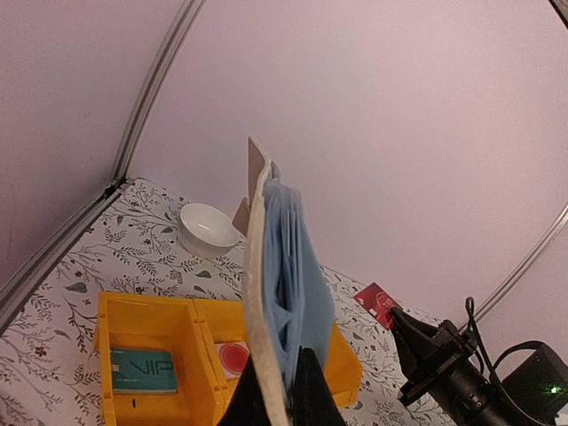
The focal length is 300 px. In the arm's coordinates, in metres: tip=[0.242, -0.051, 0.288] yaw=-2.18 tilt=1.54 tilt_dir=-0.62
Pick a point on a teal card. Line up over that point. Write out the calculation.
Teal card: at (140, 372)
Where the gripper would land: below the image
Error right in the image: about -0.029 m
Error up in the image: about 0.113 m
Image right, in the arm's axes = (cos(yaw), sin(yaw)) = (cos(-2.18), sin(-2.18)) = (-0.572, -0.820)
Image up, in the arm's axes = (-sin(yaw), cos(yaw)) = (0.820, -0.572)
Move = error right * image right + error up * image up = -0.029 * (-0.572, -0.820) + 0.113 * (0.820, -0.572) = (0.109, -0.041) m
Goal = tip + move = (0.242, -0.051) + (0.109, -0.041) = (0.351, -0.092) m
Distance to move = sqrt(0.109^2 + (-0.041)^2) = 0.116 m
Lined up to begin with (within 0.02 m)? 0.116 >= 0.02, so no
